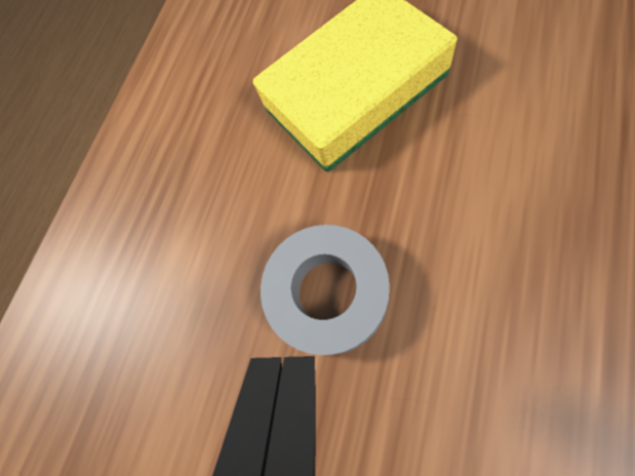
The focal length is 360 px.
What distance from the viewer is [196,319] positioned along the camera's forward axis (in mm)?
201

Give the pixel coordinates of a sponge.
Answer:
(356, 75)

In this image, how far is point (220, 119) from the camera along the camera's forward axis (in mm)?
240

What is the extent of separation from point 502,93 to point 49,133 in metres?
1.754

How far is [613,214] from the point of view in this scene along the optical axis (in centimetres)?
18.0

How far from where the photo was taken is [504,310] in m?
0.175

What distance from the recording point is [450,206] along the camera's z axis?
0.195 m

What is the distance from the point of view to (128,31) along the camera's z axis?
156.9cm

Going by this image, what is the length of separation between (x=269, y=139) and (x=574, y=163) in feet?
0.573

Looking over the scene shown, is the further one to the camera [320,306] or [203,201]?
[203,201]

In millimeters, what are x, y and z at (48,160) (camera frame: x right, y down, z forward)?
(-1045, -303, 1418)

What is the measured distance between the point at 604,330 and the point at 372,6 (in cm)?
21.0

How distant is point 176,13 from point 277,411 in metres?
0.307

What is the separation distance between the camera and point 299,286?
194 millimetres

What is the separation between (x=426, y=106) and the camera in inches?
8.53

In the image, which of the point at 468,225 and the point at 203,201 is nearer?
the point at 468,225

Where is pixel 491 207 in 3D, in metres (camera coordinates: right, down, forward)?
(0.094, -0.016, 0.191)

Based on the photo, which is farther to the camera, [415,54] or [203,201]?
[203,201]
